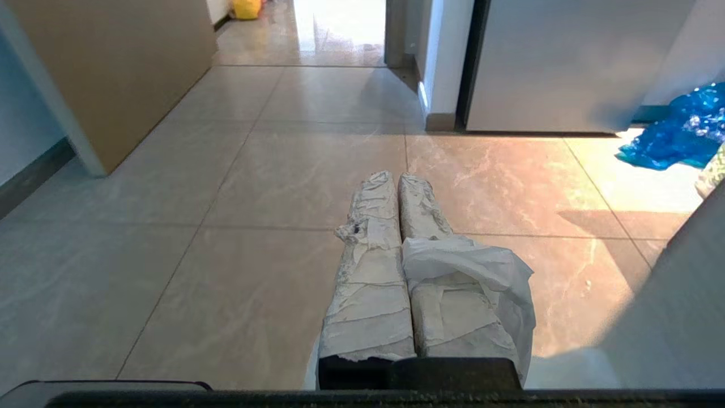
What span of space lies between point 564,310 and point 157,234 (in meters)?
1.111

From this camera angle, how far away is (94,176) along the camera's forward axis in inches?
49.88

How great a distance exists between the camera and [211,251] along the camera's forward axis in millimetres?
1010

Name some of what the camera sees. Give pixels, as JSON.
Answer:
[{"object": "trash bag", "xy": [481, 266]}]

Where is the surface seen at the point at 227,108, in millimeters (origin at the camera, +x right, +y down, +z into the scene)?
(-613, -444, 1646)

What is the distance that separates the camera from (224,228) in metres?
1.075

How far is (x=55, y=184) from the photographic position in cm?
123.8

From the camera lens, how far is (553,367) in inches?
29.88

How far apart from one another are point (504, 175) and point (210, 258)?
0.979 meters

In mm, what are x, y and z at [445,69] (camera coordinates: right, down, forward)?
(306, -507, 1346)

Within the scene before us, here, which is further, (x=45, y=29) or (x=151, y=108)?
(x=151, y=108)

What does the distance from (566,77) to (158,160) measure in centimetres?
152.2

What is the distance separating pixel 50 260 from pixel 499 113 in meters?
1.523

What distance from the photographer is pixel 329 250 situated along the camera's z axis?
39.85 inches

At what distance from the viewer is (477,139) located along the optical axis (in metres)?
1.448

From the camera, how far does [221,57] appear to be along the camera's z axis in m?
2.146

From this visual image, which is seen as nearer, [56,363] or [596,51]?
[56,363]

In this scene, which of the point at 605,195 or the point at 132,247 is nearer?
the point at 132,247
